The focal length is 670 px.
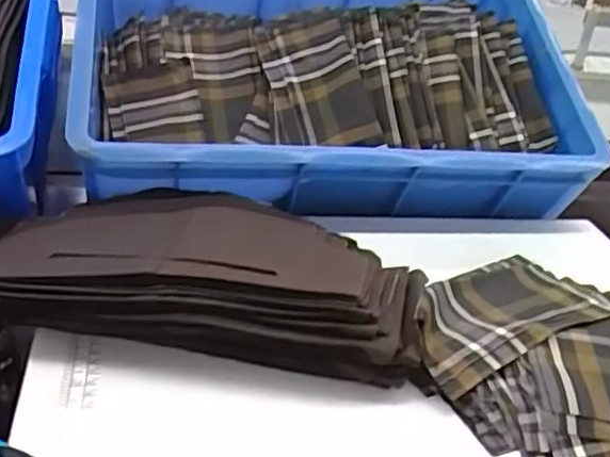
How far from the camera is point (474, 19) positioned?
77.0 centimetres

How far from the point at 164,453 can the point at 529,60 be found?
0.59m

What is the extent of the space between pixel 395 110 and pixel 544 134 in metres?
0.17

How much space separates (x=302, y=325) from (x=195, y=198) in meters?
0.19

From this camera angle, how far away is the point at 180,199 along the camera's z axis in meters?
0.59

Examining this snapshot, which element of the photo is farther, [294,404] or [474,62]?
[474,62]

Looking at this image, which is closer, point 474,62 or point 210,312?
point 210,312

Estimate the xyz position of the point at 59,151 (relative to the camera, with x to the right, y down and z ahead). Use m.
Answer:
(-0.289, -0.090, 0.792)

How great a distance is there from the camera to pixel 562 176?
27.00 inches

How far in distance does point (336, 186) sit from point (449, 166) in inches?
4.43

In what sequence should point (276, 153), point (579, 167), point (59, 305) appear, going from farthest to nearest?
point (579, 167)
point (276, 153)
point (59, 305)

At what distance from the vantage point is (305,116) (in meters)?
0.71

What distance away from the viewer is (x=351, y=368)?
456 millimetres

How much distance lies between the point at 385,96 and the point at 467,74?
0.10 metres

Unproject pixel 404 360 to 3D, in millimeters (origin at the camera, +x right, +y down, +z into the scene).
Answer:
(67, 89, 454)

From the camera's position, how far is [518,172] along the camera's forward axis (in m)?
0.68

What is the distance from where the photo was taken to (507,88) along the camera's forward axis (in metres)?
0.74

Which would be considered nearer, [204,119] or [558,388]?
[558,388]

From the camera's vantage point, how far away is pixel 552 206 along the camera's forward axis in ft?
2.40

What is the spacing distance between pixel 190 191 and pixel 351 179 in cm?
15.4

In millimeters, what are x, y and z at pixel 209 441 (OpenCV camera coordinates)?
(-68, 153, 483)

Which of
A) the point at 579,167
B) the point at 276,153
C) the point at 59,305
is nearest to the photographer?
the point at 59,305

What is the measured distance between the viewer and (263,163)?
615 millimetres
